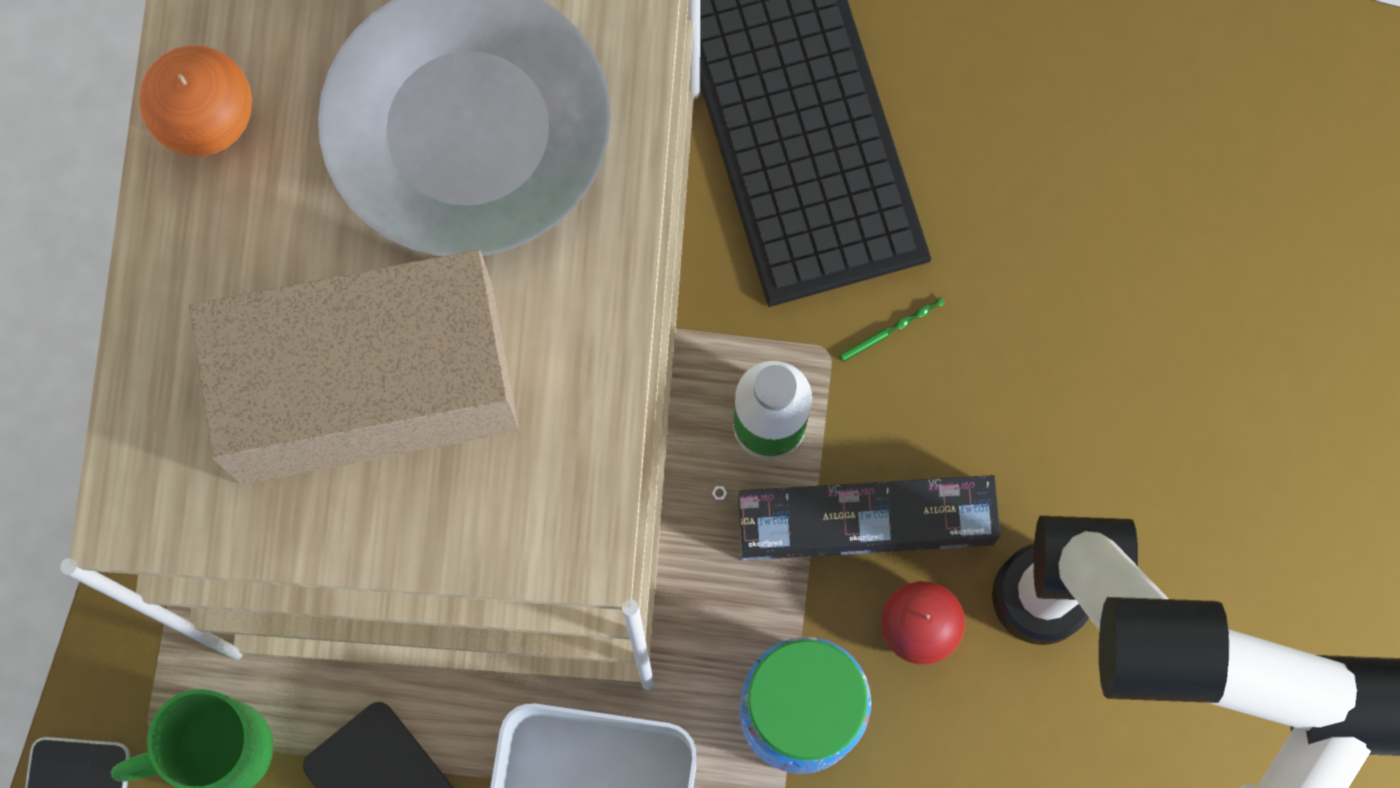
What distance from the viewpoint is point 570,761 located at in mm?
1624

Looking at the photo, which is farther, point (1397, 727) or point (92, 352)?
point (92, 352)

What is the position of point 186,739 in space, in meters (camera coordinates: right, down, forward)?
(-0.376, 0.253, 1.626)

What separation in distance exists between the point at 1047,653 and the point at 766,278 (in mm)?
352

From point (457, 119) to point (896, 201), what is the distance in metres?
0.533

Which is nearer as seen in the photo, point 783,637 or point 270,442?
point 270,442

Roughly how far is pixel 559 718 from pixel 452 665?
88mm

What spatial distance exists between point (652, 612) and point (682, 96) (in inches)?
14.89

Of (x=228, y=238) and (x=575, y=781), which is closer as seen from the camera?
(x=228, y=238)

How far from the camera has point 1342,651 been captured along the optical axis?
164.6cm

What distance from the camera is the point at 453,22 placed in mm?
1260

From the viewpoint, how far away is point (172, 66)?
120.8 cm

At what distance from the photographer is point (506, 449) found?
121.8cm

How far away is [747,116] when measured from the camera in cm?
172.2

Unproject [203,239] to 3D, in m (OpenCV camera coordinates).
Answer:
(-0.278, -0.087, 1.244)

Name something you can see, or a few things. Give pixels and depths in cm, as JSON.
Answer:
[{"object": "bottle", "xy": [771, 410], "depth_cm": 156.6}, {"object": "keyboard", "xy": [806, 145], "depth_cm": 171.7}]

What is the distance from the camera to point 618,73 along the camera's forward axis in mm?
1266

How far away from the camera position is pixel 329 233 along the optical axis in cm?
124.5
